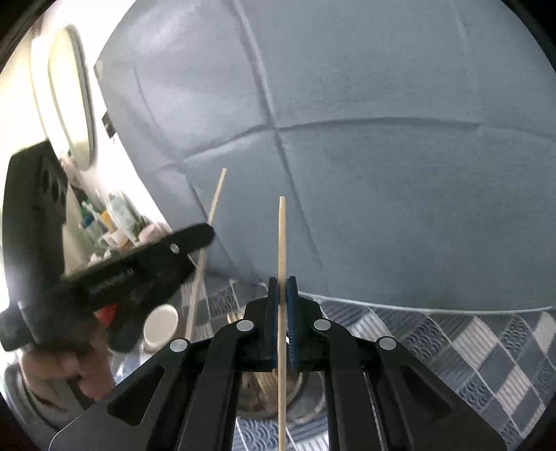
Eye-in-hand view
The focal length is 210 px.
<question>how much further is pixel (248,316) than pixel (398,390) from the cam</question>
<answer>0.046 meters</answer>
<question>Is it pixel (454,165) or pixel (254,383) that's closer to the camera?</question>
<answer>pixel (454,165)</answer>
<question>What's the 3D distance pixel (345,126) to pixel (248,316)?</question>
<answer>0.175 meters</answer>
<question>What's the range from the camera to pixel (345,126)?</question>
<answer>0.173 meters</answer>
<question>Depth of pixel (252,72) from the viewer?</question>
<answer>0.171 meters</answer>
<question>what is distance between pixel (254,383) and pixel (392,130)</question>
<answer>0.347 meters</answer>
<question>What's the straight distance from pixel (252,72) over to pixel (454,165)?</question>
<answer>0.216 meters</answer>
